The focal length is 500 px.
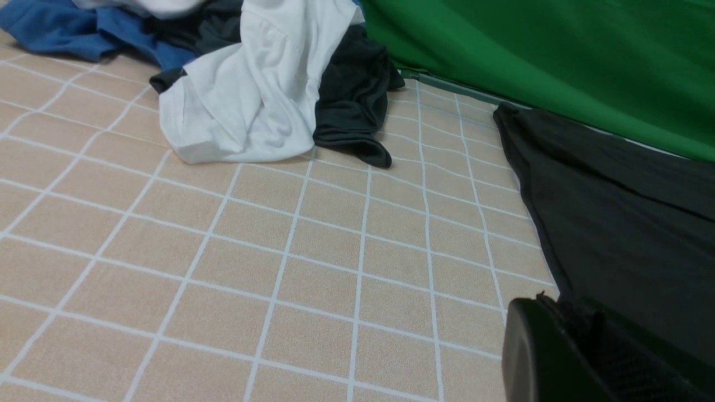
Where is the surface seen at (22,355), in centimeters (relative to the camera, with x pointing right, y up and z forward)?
(-15.7, -6.9, 23.5)

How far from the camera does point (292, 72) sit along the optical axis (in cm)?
43.7

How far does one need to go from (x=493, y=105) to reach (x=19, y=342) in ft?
1.75

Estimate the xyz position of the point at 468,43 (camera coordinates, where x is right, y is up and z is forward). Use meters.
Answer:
(0.127, 0.189, 0.583)

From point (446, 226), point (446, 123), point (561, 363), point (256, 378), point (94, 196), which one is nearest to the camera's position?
point (561, 363)

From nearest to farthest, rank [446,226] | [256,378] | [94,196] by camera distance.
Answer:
1. [256,378]
2. [94,196]
3. [446,226]

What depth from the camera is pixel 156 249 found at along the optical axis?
307 millimetres

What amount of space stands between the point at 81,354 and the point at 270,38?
298 millimetres

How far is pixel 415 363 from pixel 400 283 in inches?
2.40

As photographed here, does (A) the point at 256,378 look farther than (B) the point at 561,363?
Yes

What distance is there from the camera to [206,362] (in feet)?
0.83

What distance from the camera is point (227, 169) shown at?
15.22 inches

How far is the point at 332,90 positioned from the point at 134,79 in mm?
180

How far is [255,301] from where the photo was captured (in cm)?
29.2

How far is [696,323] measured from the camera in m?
0.36

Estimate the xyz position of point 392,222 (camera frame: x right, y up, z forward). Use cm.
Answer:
(2.5, -1.2, 38.2)

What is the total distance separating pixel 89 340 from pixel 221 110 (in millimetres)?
207

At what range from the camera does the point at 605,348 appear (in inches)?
3.70

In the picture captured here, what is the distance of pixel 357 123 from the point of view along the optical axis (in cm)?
47.8

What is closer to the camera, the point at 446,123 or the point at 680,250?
the point at 680,250

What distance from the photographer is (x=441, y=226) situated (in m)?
0.39

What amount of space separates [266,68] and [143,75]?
0.13 m

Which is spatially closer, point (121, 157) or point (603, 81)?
point (121, 157)
